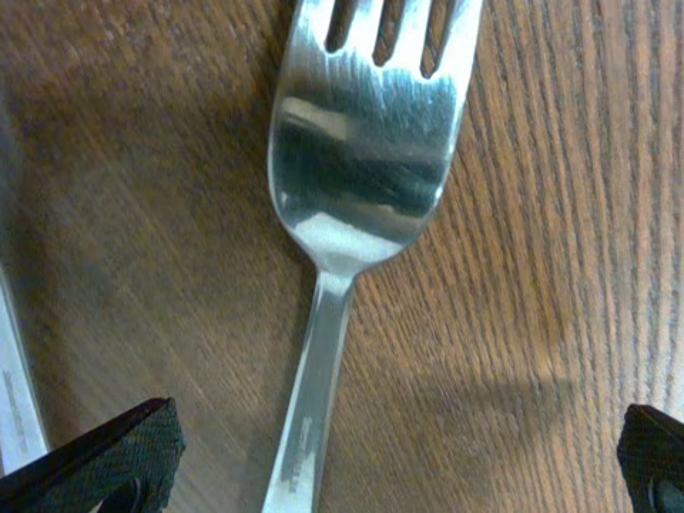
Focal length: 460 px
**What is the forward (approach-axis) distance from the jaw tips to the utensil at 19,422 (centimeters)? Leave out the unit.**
2.2

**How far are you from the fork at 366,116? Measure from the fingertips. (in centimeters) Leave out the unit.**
6.1

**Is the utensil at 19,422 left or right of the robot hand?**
left

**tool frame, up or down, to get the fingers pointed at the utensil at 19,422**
down

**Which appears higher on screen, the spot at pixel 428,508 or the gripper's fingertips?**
the gripper's fingertips

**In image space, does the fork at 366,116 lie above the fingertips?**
yes

